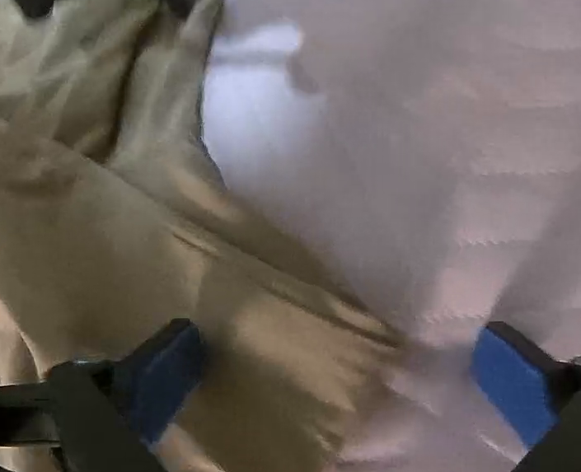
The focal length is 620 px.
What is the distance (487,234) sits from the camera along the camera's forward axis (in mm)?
169

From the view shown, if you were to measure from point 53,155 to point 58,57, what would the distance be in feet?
0.15

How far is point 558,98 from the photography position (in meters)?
0.17

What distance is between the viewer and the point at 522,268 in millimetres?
163

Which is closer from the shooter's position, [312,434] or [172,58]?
[312,434]

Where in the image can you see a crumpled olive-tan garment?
[21, 191]

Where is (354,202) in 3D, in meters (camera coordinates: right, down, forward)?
(0.019, -0.010, 0.183)

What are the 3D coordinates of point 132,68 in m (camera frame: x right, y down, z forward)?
(-0.053, -0.054, 0.195)

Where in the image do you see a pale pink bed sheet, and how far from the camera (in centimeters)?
(516, 150), 17.2 centimeters

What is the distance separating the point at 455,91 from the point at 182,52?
0.09 meters

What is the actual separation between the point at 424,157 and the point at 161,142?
77 millimetres

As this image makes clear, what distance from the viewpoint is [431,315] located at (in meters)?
0.17

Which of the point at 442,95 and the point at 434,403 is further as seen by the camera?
the point at 442,95

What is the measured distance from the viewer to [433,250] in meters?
0.17

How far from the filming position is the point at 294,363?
0.15 meters

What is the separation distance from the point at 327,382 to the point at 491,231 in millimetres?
63

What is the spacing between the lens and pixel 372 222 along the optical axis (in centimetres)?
17.9

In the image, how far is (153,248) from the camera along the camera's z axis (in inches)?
6.19
